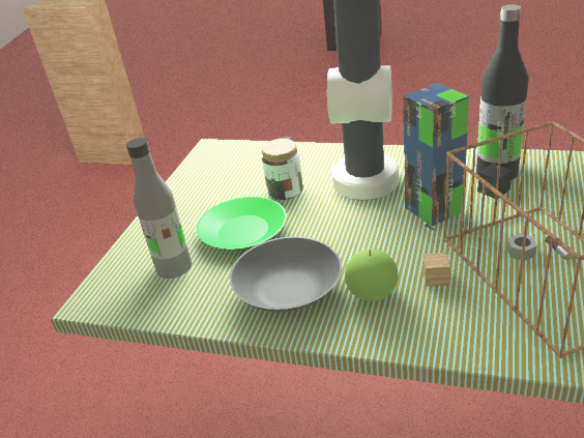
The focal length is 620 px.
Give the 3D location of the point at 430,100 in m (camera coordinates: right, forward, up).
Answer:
(0.210, 0.934, 0.179)

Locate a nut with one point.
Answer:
[516,246]

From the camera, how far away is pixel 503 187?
3.509ft

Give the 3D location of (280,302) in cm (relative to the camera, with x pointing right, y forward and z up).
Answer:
(-1.8, 91.3, -12.5)

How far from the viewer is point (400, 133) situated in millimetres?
2864

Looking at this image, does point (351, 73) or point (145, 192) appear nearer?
point (145, 192)

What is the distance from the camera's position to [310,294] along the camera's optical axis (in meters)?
0.919

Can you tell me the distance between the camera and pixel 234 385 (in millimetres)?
1740

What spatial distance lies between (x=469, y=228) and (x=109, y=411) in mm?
1200

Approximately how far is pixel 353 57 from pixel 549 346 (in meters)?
0.533

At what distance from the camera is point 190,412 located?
5.516 feet

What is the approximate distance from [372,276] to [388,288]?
3.2 cm

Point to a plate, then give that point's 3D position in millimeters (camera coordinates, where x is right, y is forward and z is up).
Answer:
[241, 223], at (-89, 1098, -7)

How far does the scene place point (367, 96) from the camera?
3.336 feet

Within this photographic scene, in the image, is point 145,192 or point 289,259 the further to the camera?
point 289,259

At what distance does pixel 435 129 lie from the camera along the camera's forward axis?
0.928m

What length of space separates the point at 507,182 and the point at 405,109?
0.822ft

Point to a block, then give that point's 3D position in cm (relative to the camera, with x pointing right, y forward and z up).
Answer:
(491, 178), at (34.5, 105.7, 7.0)

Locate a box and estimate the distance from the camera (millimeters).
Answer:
[429,147], 951 millimeters

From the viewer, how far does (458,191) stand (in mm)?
1020
